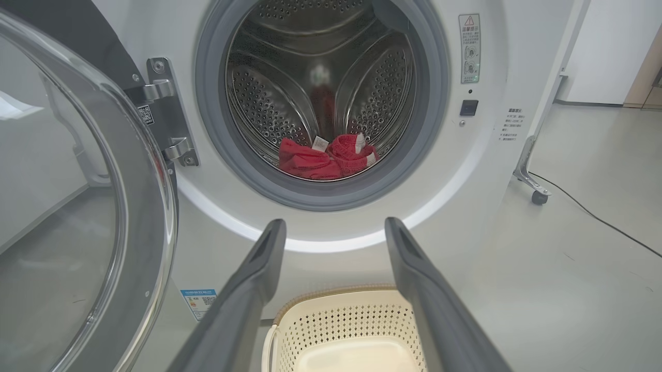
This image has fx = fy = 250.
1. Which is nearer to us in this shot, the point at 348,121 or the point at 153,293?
the point at 153,293
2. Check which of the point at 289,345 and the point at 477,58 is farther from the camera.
the point at 289,345
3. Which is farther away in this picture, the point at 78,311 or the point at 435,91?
the point at 435,91
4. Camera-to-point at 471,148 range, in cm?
about 36.2 cm
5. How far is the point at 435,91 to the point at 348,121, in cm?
about 35.9 cm
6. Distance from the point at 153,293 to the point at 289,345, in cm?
about 31.3 cm
